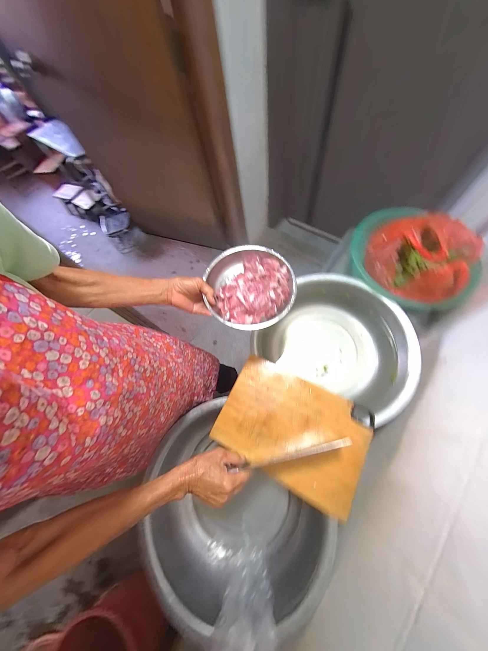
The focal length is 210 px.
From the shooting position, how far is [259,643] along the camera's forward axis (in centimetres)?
36.9

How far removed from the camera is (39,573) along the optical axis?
23.5cm

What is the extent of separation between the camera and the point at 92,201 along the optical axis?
1562 millimetres

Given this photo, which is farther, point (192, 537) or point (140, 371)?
point (192, 537)

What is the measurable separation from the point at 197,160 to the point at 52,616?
2.16 meters

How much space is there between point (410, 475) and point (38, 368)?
1.916 feet

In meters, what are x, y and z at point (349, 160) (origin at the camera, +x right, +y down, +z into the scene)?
(0.674, -1.053, 1.336)

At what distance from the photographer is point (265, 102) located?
0.69 m

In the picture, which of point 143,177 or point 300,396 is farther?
point 143,177

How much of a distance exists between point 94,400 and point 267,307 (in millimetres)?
339

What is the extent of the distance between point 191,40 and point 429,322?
3.454 ft

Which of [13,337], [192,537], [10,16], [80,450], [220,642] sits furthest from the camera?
[10,16]

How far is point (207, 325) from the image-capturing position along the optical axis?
1.34 metres

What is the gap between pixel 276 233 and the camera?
1.50m

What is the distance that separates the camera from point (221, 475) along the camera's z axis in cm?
35.0

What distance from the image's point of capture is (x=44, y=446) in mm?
152

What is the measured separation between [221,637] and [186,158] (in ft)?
5.35

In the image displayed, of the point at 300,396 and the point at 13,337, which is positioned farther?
the point at 300,396

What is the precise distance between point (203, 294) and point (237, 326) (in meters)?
0.10

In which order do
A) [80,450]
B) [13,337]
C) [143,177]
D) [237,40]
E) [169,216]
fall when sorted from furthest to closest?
[169,216] → [143,177] → [237,40] → [80,450] → [13,337]

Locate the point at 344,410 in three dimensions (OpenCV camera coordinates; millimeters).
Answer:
(235, 199, 489)

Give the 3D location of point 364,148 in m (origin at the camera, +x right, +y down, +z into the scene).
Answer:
(0.689, -1.011, 1.194)

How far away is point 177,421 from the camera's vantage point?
21.10 inches
